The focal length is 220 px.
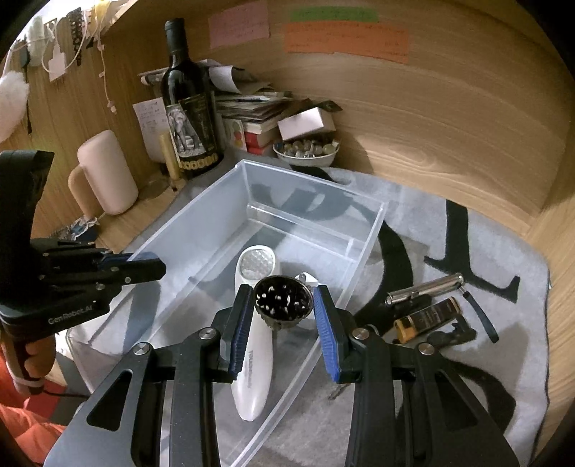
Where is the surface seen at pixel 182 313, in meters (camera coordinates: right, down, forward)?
(-0.098, 0.075, 0.196)

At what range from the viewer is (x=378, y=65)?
0.235 meters

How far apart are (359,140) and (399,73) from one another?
14.4 cm

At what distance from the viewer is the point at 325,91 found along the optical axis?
0.312 m

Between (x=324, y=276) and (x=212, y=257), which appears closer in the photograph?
(x=324, y=276)

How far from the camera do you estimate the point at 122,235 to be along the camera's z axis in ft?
0.979

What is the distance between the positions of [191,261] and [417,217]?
0.289 metres

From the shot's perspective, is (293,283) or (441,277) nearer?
(293,283)

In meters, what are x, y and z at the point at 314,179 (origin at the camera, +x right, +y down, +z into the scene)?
(0.032, -0.055, 0.202)

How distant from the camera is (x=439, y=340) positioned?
0.150 m

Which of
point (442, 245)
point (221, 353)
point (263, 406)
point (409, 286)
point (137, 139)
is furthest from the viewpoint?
point (137, 139)

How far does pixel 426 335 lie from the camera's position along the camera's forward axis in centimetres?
15.9

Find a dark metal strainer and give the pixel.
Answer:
(283, 299)

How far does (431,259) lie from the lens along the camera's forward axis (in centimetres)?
21.8

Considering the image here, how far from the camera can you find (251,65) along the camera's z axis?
33.2cm

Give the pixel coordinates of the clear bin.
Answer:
(201, 230)

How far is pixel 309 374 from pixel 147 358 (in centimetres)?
13.3

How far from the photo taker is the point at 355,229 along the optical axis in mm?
214

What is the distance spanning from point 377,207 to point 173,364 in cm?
18.6
